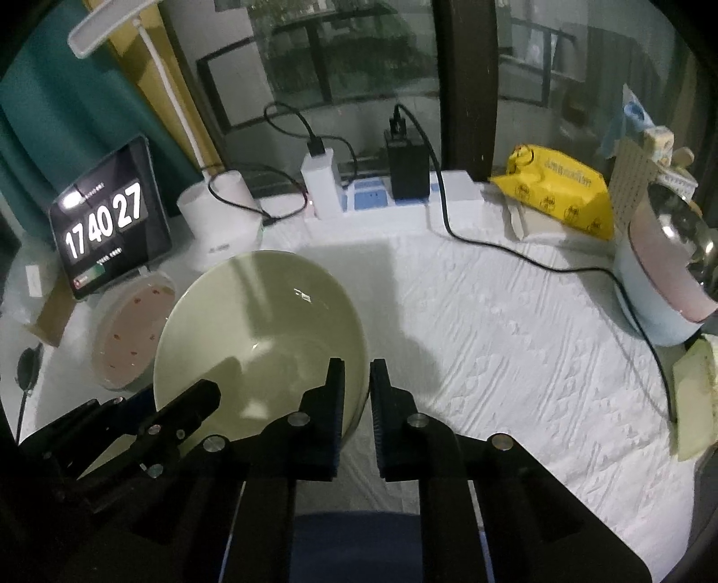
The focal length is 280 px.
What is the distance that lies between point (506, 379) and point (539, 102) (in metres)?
0.429

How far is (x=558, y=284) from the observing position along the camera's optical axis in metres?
0.200

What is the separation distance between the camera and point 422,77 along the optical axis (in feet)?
1.028

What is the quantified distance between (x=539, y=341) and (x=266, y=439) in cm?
19.8

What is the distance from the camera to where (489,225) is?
25.5 cm

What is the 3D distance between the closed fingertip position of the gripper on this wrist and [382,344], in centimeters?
7.5

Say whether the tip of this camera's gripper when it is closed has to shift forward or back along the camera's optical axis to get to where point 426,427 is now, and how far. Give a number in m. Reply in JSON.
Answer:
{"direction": "back", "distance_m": 0.056}

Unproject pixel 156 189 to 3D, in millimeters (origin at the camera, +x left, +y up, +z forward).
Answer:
(254, 133, 268)

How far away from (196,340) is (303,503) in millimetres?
124

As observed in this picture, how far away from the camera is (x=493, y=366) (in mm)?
174

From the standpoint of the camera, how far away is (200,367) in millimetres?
147

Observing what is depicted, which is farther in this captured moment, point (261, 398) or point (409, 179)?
point (409, 179)

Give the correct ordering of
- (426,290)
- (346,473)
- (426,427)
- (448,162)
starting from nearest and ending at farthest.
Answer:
(426,427), (346,473), (426,290), (448,162)

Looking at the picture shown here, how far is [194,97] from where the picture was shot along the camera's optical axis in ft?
0.745

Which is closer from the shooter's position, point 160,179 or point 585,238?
point 585,238

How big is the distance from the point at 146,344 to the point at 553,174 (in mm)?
444

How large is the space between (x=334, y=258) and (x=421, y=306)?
0.097 meters

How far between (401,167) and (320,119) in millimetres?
239

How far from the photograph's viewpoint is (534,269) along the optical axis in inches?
8.46

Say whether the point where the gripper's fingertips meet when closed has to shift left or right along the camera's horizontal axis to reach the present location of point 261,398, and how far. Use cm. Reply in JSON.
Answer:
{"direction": "left", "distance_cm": 6.2}

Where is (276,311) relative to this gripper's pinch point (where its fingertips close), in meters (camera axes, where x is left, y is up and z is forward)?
(0.050, 0.026, 0.037)

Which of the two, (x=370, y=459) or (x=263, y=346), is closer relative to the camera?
(x=370, y=459)

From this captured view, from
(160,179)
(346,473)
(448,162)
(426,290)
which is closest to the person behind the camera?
(346,473)

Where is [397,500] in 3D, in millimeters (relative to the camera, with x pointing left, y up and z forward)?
(-26, -126, 132)

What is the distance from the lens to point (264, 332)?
175mm

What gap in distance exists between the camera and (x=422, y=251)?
251mm

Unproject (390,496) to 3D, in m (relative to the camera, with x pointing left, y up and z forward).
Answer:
(-0.021, -0.124, 0.135)
